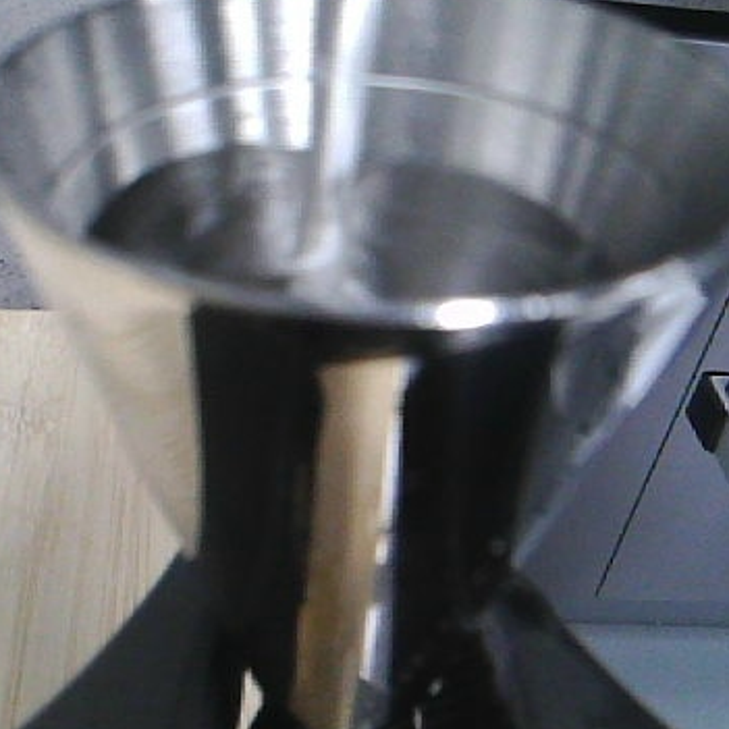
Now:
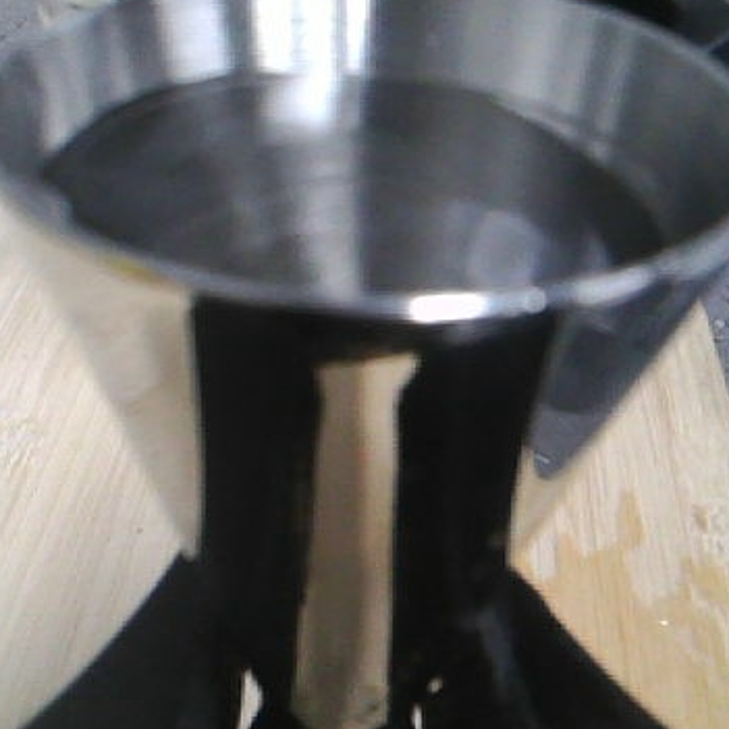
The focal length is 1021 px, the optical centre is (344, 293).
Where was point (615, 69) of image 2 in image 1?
moved
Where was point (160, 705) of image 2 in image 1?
on the gripper
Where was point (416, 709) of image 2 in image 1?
moved
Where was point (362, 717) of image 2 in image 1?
moved
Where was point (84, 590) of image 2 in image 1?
out of view
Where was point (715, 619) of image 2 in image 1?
out of view
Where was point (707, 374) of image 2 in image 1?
hidden
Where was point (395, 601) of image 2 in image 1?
on the gripper
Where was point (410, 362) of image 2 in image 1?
moved
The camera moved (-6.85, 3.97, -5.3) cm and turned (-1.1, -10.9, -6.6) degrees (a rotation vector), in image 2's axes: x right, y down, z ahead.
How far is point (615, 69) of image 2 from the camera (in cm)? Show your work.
In image 1: it moved, so can't triangulate
Depth by eye ≈ 10.1 cm
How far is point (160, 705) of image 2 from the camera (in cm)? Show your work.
In image 1: it moves with the camera, so can't triangulate
Depth by eye ≈ 6.8 cm
